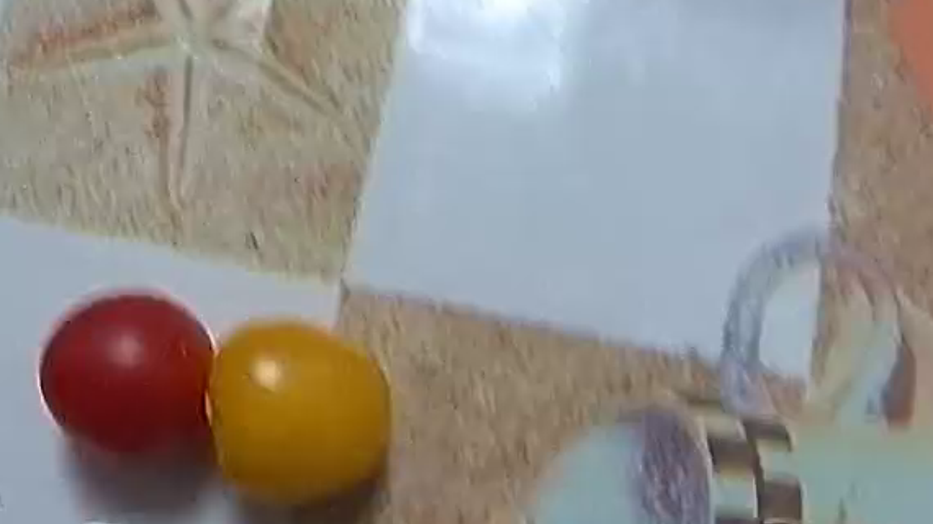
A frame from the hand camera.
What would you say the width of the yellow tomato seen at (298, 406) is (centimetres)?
2.0 centimetres
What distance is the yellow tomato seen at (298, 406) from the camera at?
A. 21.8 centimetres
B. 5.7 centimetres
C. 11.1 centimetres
C
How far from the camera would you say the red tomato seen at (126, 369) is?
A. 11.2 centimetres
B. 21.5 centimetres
A
